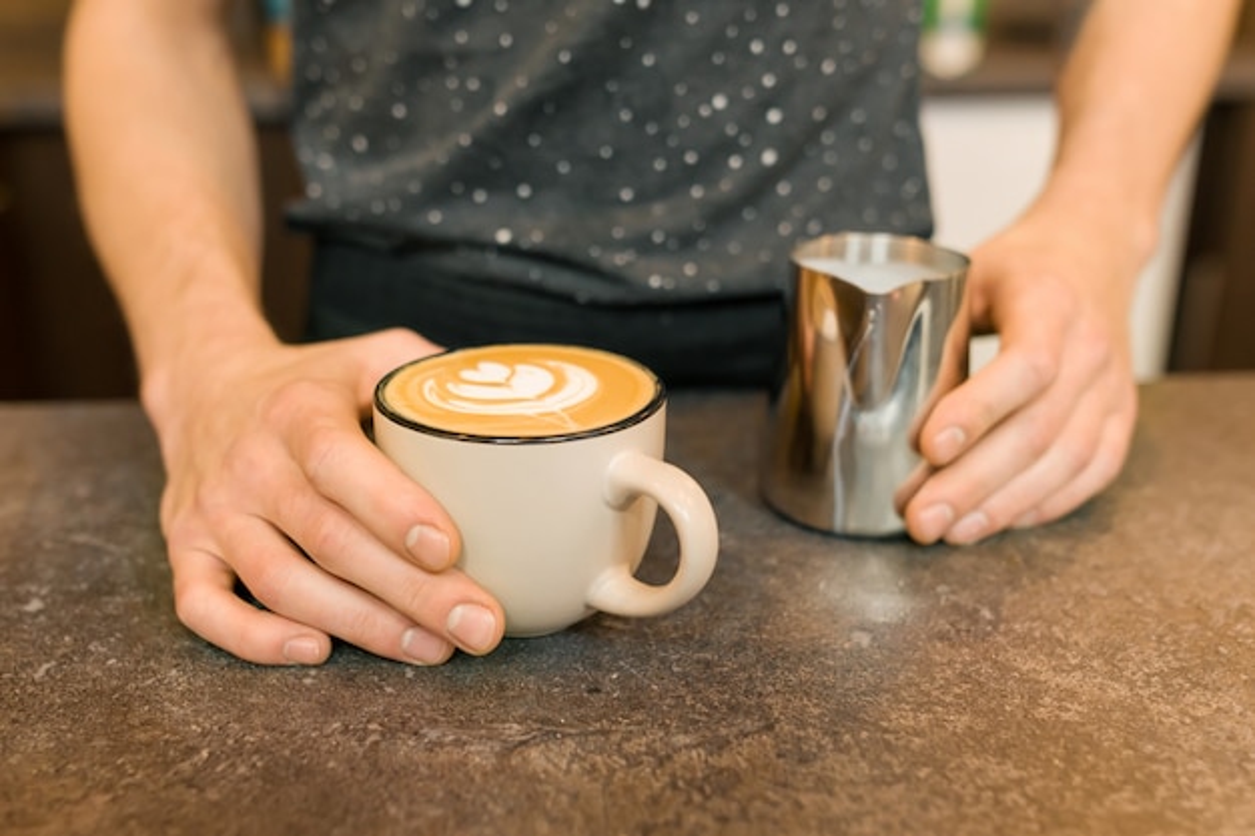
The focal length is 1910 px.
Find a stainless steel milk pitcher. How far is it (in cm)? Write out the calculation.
Location: (863, 377)
Endpoints: (818, 526), (899, 237)
Span in the image = sqrt((899 - 818)**2 + (526 - 237)**2) = 300 px
Real span ~ 10.3 cm
Distance from the camera = focal length * real span / span in the image = 1910 * 10.3 / 300 = 65.6 cm
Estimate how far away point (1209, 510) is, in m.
0.700
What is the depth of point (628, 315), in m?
0.846
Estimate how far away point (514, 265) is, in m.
0.836
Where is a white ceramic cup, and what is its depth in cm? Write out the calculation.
Location: (548, 478)
Endpoints: (403, 365), (696, 594)
Span in the image = sqrt((696 - 403)**2 + (594 - 365)**2) = 372 px
Real span ~ 11.1 cm
Distance from the camera = focal length * real span / span in the image = 1910 * 11.1 / 372 = 57.0 cm
